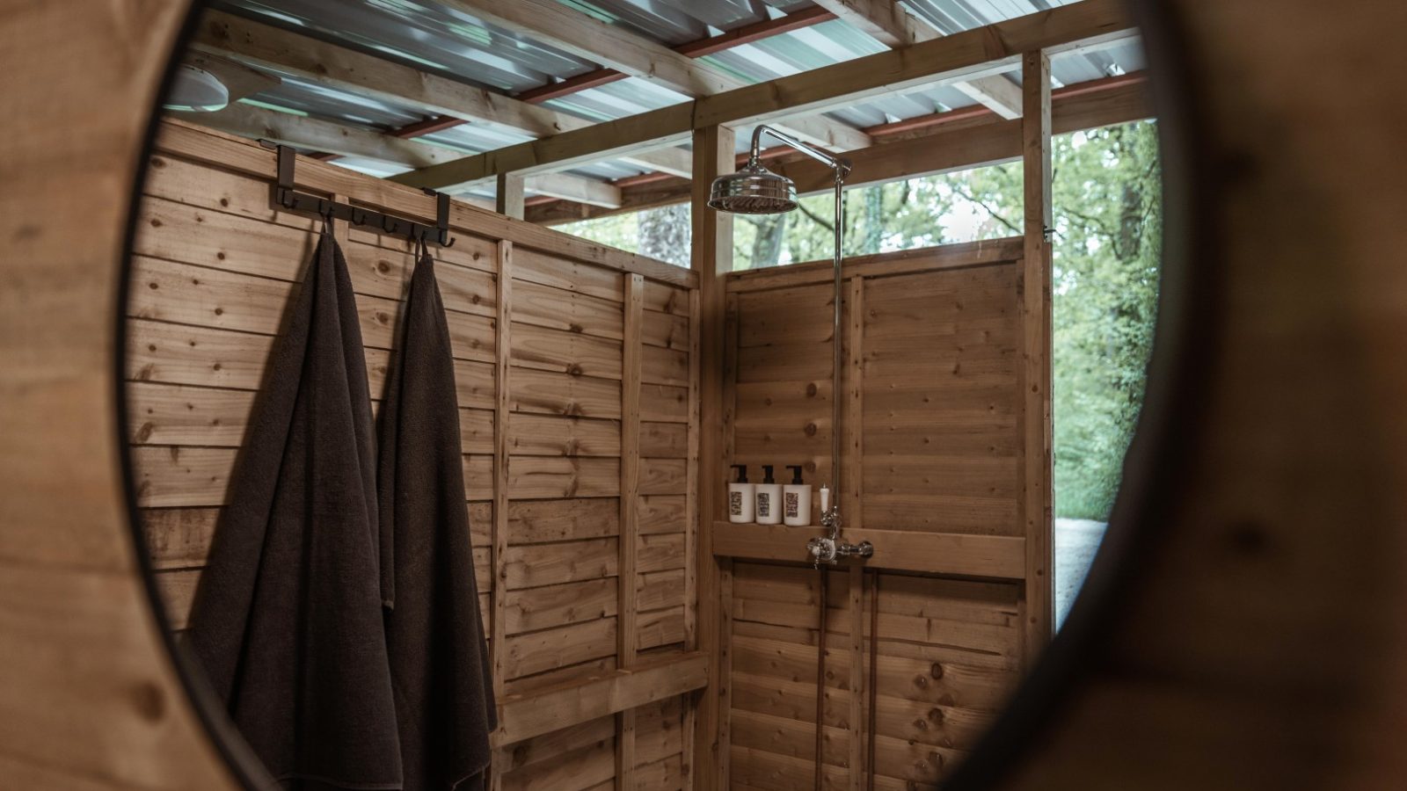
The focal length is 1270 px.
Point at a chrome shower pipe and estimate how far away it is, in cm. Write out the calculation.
Position in the image: (836, 318)
Opposite edges: (811, 145), (832, 559)
Span in pixels = √((832 − 811)² + (559 − 145)²) = 415 px
Physical span ≈ 105.1 cm
Depth = focal length × physical span / span in pixels = 1270 × 105.1 / 415 = 321.6 cm
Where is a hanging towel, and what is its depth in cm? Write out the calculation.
Position in the image: (433, 559)
Opposite edges: (419, 255), (445, 787)
Span in pixels = √((445 − 419)² + (787 − 255)²) = 533 px
Physical span ≈ 108.1 cm
Depth = focal length × physical span / span in pixels = 1270 × 108.1 / 533 = 257.6 cm
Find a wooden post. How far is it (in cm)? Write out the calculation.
Position in the image: (1034, 360)
Opposite edges: (1031, 664), (1034, 53)
Span in pixels = √((1034 − 1031)² + (664 − 53)²) = 611 px
Physical span ≈ 136.6 cm
Depth = focal length × physical span / span in pixels = 1270 × 136.6 / 611 = 283.9 cm
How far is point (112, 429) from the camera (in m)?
1.300
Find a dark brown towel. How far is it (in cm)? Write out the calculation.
Position in the image: (307, 559)
Opposite edges: (302, 787), (324, 234)
Span in pixels = √((324 − 302)² + (787 − 234)²) = 553 px
Physical span ≈ 101.7 cm
Depth = focal length × physical span / span in pixels = 1270 × 101.7 / 553 = 233.6 cm
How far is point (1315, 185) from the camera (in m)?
0.997
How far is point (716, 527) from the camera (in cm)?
343.3
